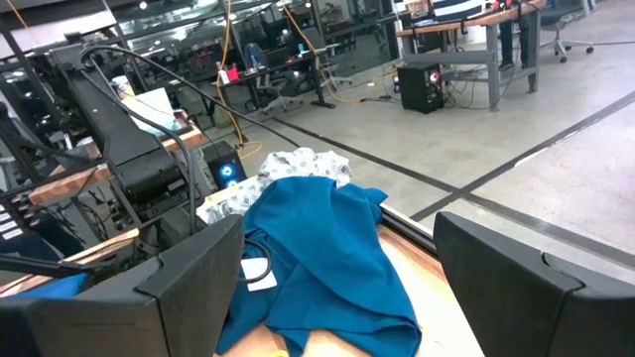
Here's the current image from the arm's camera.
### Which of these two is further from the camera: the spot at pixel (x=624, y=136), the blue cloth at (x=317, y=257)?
the spot at pixel (x=624, y=136)

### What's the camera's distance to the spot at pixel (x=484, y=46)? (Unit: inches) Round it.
119 in

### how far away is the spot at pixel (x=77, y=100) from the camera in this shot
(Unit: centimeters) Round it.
39 cm

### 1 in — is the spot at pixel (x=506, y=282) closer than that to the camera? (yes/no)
no

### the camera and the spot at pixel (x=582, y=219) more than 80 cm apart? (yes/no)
yes

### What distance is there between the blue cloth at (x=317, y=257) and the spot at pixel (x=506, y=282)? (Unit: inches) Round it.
15 in

